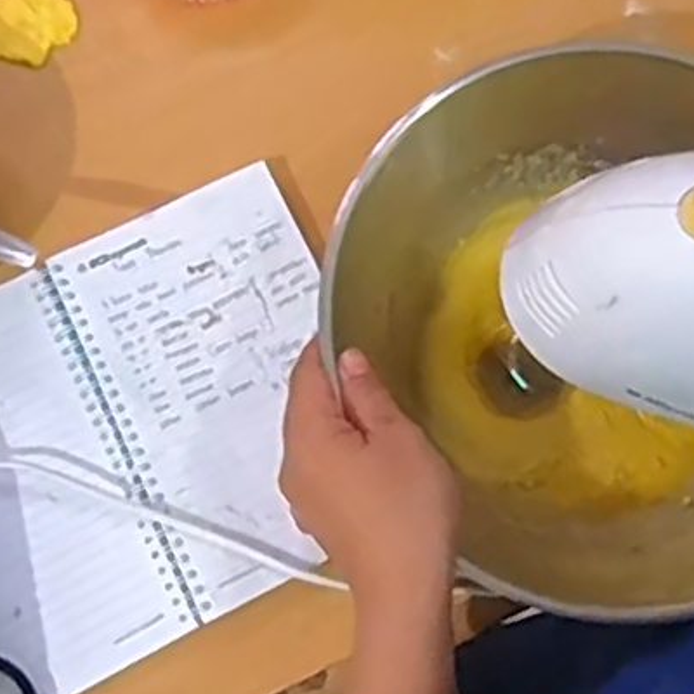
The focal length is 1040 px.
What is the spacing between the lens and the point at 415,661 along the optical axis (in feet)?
1.310

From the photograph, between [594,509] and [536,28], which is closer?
[594,509]

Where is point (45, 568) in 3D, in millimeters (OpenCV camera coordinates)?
(-152, 111, 549)

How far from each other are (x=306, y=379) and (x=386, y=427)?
0.044 meters

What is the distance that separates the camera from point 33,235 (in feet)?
1.913

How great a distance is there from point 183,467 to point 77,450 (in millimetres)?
56

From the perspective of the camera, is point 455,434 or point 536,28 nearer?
point 455,434

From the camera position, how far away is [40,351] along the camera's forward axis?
1.864 feet

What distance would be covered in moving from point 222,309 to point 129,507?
0.113 metres

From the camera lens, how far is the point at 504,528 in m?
0.518

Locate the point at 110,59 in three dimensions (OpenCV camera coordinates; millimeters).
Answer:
(-139, -170, 611)

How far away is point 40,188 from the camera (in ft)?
1.939

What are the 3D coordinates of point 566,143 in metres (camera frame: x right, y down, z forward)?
(0.118, -0.110, 0.548)

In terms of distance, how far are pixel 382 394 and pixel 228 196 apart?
179 millimetres

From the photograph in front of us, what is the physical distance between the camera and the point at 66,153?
23.45 inches

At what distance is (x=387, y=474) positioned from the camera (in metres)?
0.430

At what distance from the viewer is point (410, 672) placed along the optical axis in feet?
1.297

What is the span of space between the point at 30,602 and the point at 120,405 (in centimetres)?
10.7

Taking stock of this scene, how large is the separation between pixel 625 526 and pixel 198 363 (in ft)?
0.772

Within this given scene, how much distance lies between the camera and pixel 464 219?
56.0cm
